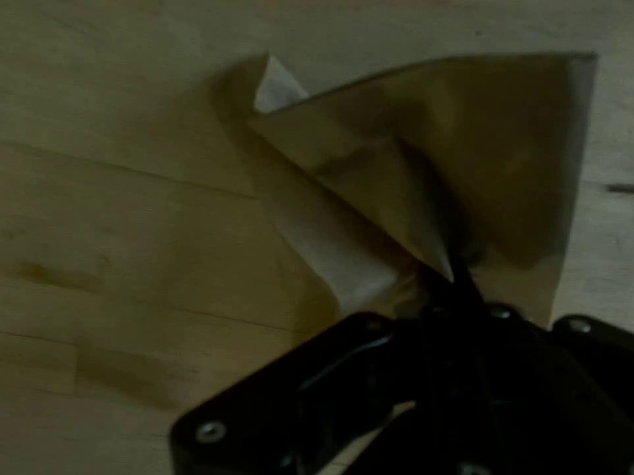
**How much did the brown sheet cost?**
I can't tell its price from the photo.

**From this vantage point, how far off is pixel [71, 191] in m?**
0.159 meters

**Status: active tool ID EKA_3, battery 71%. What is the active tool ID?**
The active tool ID is EKA_3.

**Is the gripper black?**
Yes, the gripper is black.

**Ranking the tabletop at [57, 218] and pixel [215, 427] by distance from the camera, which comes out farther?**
The tabletop at [57, 218]

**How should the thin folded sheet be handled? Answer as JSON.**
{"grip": "gentle", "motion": "slow", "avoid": "tearing or crumpling it"}

